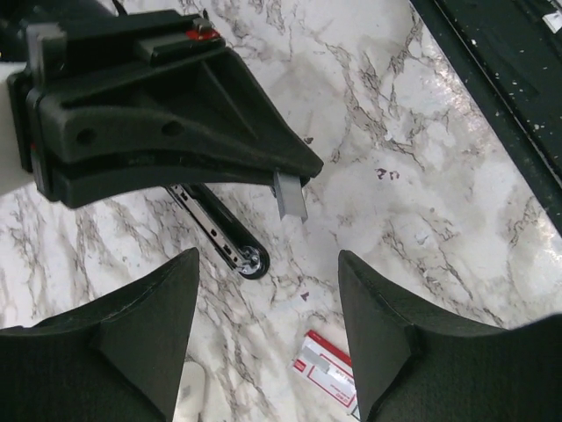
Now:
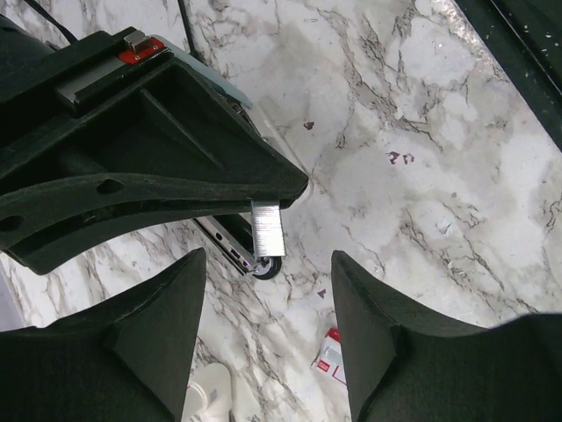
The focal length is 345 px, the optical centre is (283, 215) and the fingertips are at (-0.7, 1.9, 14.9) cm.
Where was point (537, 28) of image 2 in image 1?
[506, 76]
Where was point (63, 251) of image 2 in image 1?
[101, 187]
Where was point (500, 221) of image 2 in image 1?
[471, 235]
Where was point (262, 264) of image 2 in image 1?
[250, 264]
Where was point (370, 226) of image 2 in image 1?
[355, 234]
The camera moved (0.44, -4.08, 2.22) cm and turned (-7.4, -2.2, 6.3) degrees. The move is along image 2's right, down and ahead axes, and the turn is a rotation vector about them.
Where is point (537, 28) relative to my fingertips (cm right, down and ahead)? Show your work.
Same point in image 1: (506, 76)
Lens distortion: small
With the camera's turn undone = (506, 76) rotated by (7.4, 2.2, -6.3) degrees = (521, -11)
Parallax in y = -11 - 28 = -39 px
Pixels from centre = -11 - 215 = -226 px
Depth = (focal length × move down - pixels from centre × move ahead) / parallax = (345 × (-4.08) - (-226) × 2.22) / (-39) = (-1407.6 - (-501.72)) / (-39) = -905.88 / (-39) = 23.2 cm
Right of the camera ≈ 17.3 cm
Down from the camera ≈ -12.6 cm
From the fingertips = (right, down, depth) - fingertips = (17.3, -12.6, 23.2) - (-0.7, 1.9, 14.9) = (18.0, -14.5, 8.3) cm
If I closed now, would that point be between the fingertips? no
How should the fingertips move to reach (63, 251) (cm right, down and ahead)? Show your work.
Same point in image 1: (101, 187)
Lens distortion: small
With the camera's turn undone = (101, 187) rotated by (7.4, 2.2, -6.3) degrees = (111, 162)
Parallax in y = 162 - 251 = -89 px
Pixels from centre = 162 - 215 = -53 px
Depth = (focal length × move down - pixels from centre × move ahead) / parallax = (345 × (-4.08) - (-53) × 2.22) / (-89) = (-1407.6 - (-117.66)) / (-89) = -1289.94 / (-89) = 14.5 cm
Right of the camera ≈ -9.4 cm
Down from the camera ≈ 1.5 cm
From the fingertips = (right, down, depth) - fingertips = (-9.4, 1.5, 14.5) - (-0.7, 1.9, 14.9) = (-8.7, -0.4, -0.4) cm
If I closed now, would that point be between the fingertips? no
